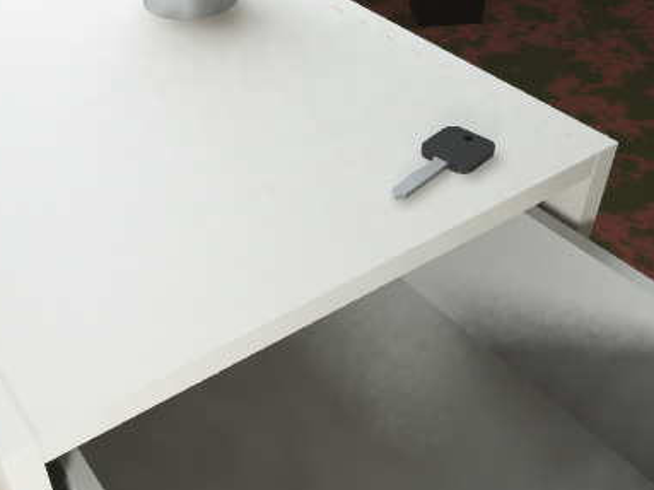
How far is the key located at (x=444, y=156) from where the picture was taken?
0.372 m
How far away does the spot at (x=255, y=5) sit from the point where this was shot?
0.489 m
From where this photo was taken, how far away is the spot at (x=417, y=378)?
0.455 m
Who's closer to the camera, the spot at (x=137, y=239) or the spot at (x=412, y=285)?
the spot at (x=137, y=239)
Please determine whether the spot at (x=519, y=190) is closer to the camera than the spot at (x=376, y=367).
yes
